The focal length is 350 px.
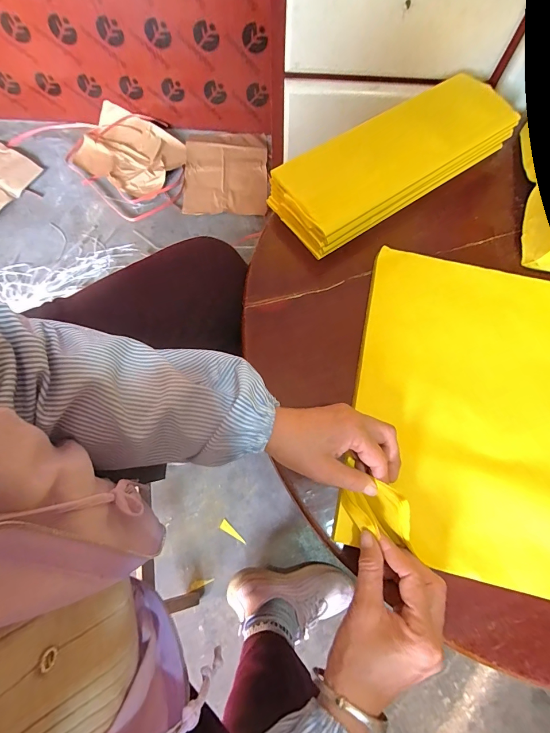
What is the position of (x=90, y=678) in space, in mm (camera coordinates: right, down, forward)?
(-108, 182, 201)

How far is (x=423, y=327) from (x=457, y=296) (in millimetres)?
62

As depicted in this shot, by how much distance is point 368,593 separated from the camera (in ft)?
0.94

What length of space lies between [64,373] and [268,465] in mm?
669

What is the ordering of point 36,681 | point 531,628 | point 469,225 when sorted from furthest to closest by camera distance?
point 469,225
point 531,628
point 36,681

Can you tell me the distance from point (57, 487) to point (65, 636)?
8.5cm

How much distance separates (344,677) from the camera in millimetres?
260

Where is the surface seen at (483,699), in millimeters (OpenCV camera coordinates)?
(434, 692, 717)

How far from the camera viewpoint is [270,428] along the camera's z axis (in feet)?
1.01

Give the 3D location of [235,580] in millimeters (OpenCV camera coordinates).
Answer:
(-82, 442, 712)

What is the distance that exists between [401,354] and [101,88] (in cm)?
137.1

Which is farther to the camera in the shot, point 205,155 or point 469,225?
point 205,155

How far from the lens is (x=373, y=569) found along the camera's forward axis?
0.983 feet

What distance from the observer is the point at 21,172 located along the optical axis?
3.772 feet

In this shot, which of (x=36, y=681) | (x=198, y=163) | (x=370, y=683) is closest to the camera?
(x=36, y=681)

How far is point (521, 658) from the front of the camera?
12.53 inches

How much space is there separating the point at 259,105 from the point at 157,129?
367 mm

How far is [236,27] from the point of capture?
944 mm

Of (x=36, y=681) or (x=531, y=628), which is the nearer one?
(x=36, y=681)

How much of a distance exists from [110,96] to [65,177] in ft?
1.01

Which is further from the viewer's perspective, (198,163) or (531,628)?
(198,163)

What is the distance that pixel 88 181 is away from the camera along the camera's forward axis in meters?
1.16

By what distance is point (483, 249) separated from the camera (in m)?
0.47
